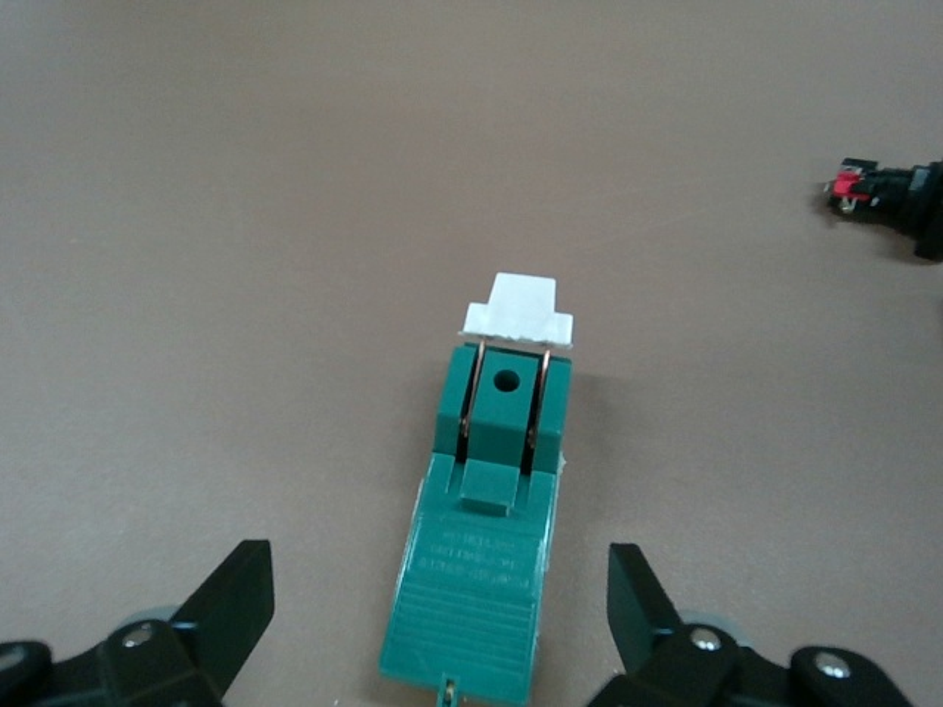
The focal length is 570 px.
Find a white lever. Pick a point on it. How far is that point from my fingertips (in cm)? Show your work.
Where the fingertips would meet: pixel (440, 575), depth ≈ 16.4 cm
White lever: pixel (519, 312), depth ≈ 20.2 cm
Forward = object depth − fingertip depth = 20.2 − 16.4 = 3.8 cm
Right of the fingertips ≈ 2.6 cm
Down from the fingertips ≈ -7.9 cm
Straight-line distance = √(forward² + right² + down²) = √(3.8² + 2.6² + (-7.9)²) = 9.1 cm
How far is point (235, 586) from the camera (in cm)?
12.8
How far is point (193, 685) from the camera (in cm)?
8.6
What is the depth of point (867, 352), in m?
0.25
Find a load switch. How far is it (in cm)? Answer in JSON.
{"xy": [485, 508], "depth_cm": 17.9}
